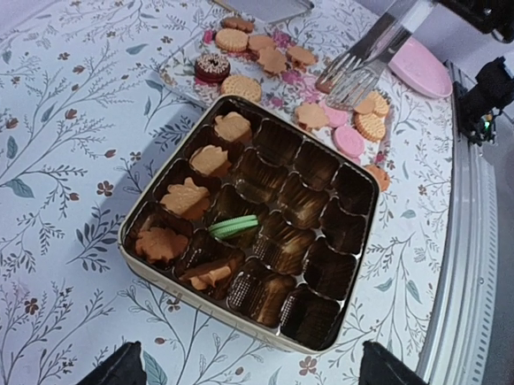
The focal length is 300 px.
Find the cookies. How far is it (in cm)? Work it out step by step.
Position in the image: (242, 87)
Edge pixels: (222, 82), (261, 91)
Size in pixels = √((261 − 222)² + (91 − 82)²) = 40 px
Physical size ≈ 4.7 cm
Distance = focal length × physical size ÷ size in pixels = 300 × 4.7 ÷ 40 = 35.2 cm
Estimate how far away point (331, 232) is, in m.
0.29
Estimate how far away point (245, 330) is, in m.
0.24
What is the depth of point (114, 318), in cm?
22.0
